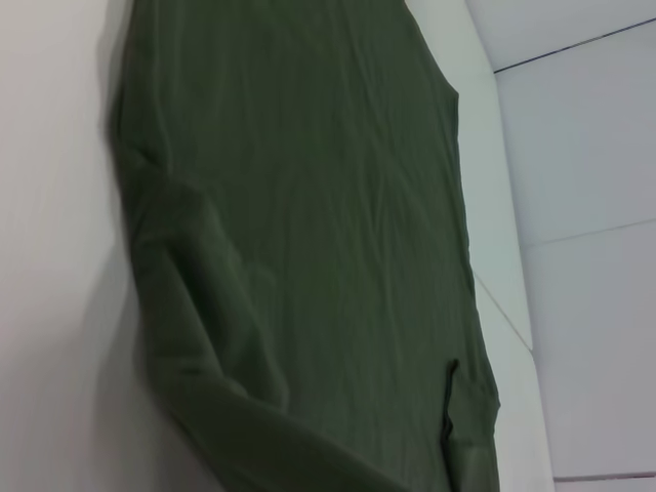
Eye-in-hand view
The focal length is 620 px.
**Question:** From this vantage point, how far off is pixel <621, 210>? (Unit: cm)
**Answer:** 103.6 centimeters

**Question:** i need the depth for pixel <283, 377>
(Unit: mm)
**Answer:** 294 millimeters

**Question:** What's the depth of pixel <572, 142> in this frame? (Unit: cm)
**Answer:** 112.7 centimeters

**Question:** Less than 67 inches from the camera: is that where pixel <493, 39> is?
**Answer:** yes

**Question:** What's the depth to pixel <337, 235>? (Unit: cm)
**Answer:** 40.2 centimeters

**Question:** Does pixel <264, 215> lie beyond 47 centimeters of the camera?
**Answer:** no

